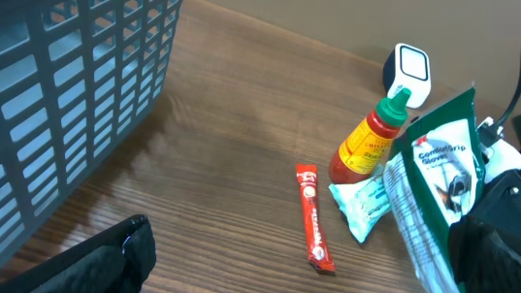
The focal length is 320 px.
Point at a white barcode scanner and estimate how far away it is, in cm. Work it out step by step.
Position in the image: (406, 67)
Opposite edges: (385, 64), (430, 86)
Apparent size = √((430 - 385)² + (86 - 64)²) = 50 px
Physical size ≈ 11.0 cm
Distance = focal length · physical size / apparent size = 320 · 11.0 / 50 = 70.4 cm
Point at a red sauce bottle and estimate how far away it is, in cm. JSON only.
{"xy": [367, 144], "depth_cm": 42.3}
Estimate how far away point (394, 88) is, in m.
0.677
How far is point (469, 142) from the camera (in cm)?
28.3
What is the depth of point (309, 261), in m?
0.384
